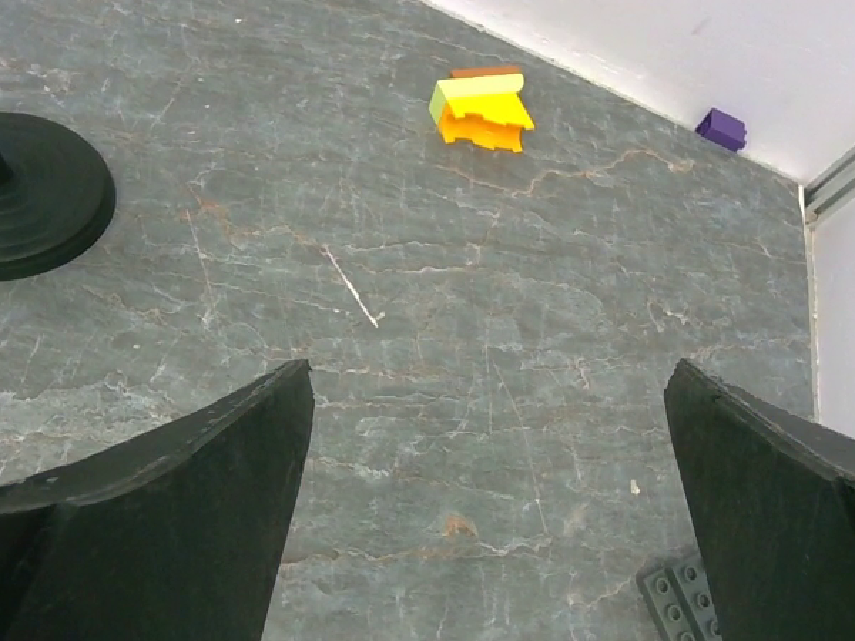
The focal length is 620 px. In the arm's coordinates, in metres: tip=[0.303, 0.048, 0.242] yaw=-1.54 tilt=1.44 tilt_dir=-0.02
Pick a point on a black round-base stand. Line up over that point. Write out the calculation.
Black round-base stand: pixel (17, 227)
Spot straight below the gripper: (357, 539)
Gap right in the picture ≈ -0.208 m
Gap up in the picture ≈ 0.150 m
Picture right, in the arm's axes = (cos(yaw), sin(yaw)) = (cos(-1.54), sin(-1.54)) = (0.031, -1.000)
Picture up, in the arm's axes = (-sin(yaw), cos(yaw)) = (1.000, 0.031)
Move = gap right · picture right + gap up · picture up = -0.208 · (0.031, -1.000) + 0.150 · (1.000, 0.031) = (0.144, 0.213) m
Target = tip + move = (0.303, 0.048) + (0.144, 0.213) = (0.447, 0.261) m
Distance to move = √(0.144² + 0.213²) = 0.257 m
Lined up already (within 0.02 m)? 0.257 ≥ 0.02, so no
